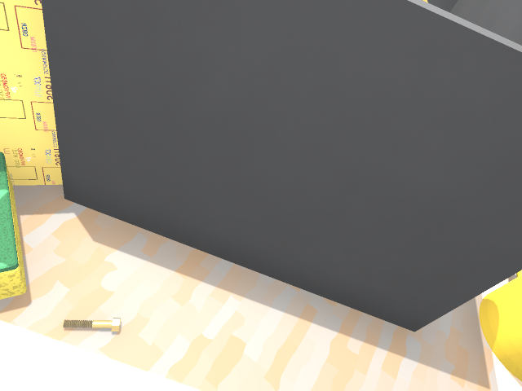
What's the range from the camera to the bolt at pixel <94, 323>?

Roughly 9.7 inches

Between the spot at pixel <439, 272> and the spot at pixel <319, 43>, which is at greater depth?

The spot at pixel <439, 272>

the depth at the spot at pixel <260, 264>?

Roughly 11.9 inches

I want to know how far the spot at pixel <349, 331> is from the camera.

Roughly 12.0 inches

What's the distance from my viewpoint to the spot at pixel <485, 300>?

Roughly 14.2 inches

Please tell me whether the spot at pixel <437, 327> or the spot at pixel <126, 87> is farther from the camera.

The spot at pixel <437, 327>

